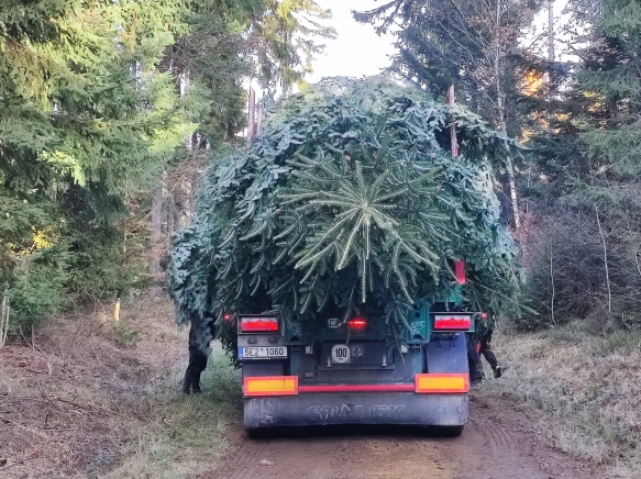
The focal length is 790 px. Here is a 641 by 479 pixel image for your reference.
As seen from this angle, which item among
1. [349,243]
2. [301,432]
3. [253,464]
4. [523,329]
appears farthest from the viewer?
[523,329]

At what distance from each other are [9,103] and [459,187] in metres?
4.46

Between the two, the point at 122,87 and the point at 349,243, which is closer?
the point at 349,243

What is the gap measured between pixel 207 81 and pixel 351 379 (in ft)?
48.9

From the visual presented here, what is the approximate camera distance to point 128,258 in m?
16.5

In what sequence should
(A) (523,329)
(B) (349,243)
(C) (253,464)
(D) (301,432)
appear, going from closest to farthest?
(B) (349,243) < (C) (253,464) < (D) (301,432) < (A) (523,329)

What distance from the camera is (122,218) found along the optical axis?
42.8 ft

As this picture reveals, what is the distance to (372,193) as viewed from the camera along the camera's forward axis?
284 inches

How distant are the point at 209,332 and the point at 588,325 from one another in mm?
8917

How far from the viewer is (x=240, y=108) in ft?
76.4

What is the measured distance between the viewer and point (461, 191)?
841cm

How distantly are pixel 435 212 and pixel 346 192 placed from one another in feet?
3.30

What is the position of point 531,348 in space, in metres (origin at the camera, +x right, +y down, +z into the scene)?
(4.65, 2.41, 17.14)

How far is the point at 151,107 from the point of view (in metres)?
14.0

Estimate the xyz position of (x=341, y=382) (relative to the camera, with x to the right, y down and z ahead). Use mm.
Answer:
(243, 1616, 8977)

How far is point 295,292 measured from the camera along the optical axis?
8.08 m

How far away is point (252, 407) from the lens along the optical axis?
9.21m

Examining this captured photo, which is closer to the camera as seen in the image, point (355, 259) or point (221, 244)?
point (355, 259)

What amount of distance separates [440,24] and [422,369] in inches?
718

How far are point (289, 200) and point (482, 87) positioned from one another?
17163mm

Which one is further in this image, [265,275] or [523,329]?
[523,329]

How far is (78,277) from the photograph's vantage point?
14.7 meters

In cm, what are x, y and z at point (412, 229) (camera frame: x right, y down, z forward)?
(87, -10, 740)
